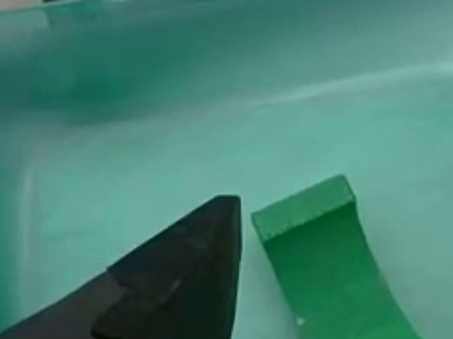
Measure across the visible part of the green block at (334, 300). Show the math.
Actual size ≈ 2.7 cm
Edges: (298, 319), (382, 277)
Size in pixels = sqrt((382 - 298)^2 + (319 - 277)^2) = 94 px
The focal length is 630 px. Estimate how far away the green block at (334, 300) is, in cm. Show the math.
Depth = focal length * actual size / size in pixels = 630 * 2.7 / 94 = 18.1 cm
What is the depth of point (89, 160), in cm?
22.4
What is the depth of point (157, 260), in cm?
7.9
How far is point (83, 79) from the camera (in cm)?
20.5
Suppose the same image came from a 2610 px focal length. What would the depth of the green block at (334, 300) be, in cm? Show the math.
Depth = focal length * actual size / size in pixels = 2610 * 2.7 / 94 = 75.0 cm
